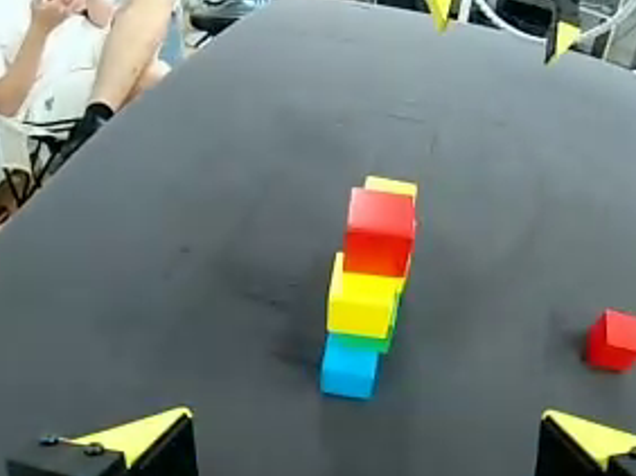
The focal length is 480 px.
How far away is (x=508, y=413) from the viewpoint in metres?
0.27

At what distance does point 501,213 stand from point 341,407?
0.23 metres

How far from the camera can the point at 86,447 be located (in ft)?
0.25

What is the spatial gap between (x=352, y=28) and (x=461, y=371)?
1.852 ft

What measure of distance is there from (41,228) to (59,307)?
9.6cm

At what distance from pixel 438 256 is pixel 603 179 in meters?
0.24

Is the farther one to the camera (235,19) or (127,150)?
(235,19)

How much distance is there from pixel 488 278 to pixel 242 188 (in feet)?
0.72

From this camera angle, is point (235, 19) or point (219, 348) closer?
point (219, 348)

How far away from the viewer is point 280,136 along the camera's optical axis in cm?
46.7

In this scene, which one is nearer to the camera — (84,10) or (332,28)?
(332,28)

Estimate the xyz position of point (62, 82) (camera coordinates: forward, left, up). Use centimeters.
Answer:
(108.8, 69.0, 41.1)

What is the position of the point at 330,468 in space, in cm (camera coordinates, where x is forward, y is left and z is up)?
(24.7, -0.5, -13.0)

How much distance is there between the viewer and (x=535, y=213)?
0.40 meters

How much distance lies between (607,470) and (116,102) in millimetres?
1067

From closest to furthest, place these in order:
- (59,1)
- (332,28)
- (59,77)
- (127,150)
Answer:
1. (127,150)
2. (332,28)
3. (59,1)
4. (59,77)

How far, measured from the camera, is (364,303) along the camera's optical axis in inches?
8.61

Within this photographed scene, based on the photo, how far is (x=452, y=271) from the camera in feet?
1.14

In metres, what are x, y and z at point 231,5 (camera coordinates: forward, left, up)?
(1.414, 0.299, 0.759)

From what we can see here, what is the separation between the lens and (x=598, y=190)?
42.5 cm

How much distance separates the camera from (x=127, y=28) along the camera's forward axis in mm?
966

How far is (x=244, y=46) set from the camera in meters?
0.62

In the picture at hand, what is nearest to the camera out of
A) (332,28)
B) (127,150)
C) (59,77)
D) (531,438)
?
(531,438)
